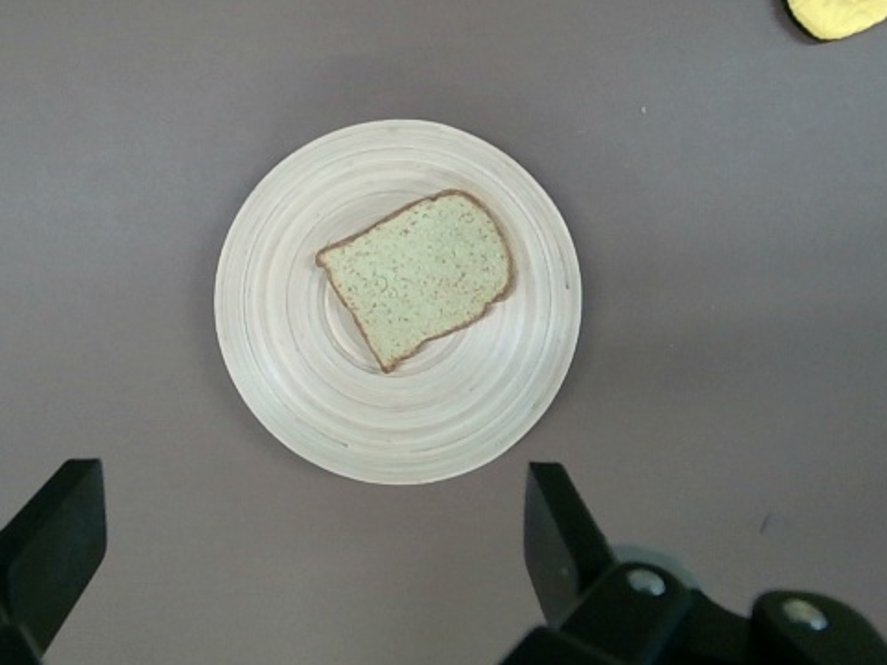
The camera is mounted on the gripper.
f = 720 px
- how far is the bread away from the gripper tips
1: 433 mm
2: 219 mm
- 1
